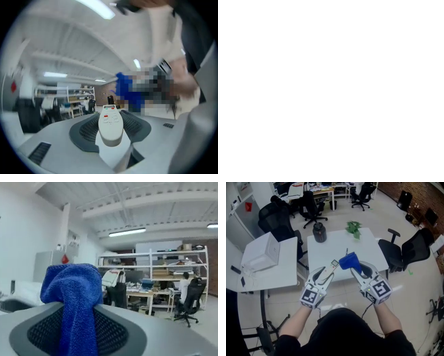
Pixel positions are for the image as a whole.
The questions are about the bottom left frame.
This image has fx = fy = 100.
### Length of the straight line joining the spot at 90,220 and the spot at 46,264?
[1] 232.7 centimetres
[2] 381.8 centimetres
1

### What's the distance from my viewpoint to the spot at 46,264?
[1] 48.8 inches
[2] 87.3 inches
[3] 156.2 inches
1

